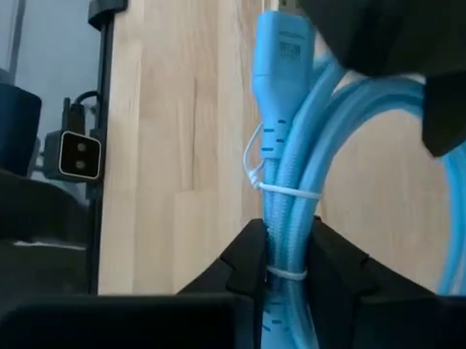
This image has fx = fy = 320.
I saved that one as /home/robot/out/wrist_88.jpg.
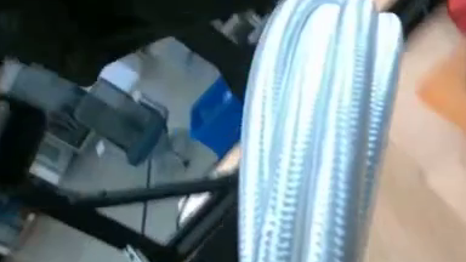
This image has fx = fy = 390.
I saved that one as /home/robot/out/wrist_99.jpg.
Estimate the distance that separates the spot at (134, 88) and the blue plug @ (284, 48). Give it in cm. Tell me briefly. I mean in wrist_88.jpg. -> Looks like 25 cm.
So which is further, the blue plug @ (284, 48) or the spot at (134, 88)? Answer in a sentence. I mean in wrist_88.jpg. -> The spot at (134, 88) is deeper.
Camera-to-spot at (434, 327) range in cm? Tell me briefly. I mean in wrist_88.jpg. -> Depth: 4 cm.
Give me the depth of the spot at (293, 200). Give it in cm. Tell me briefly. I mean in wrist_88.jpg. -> About 9 cm.
